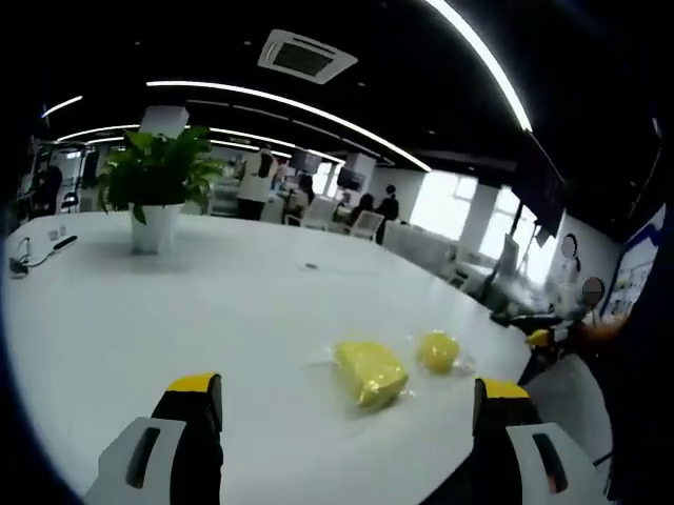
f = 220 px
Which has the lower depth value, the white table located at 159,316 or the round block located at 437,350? the white table
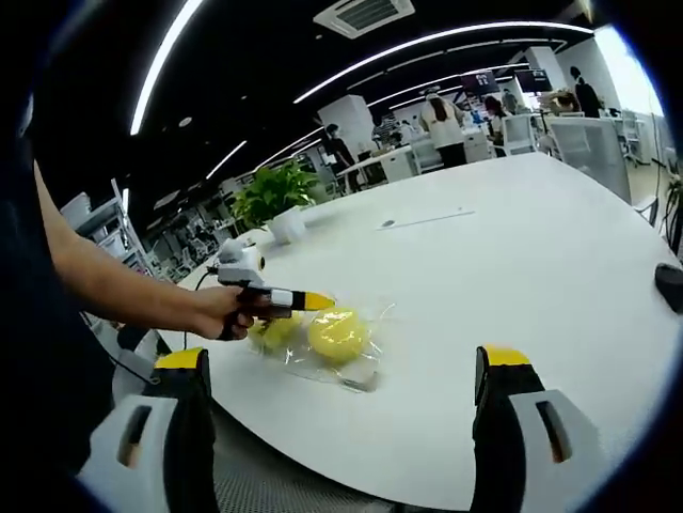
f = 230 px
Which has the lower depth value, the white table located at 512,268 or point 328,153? the white table located at 512,268
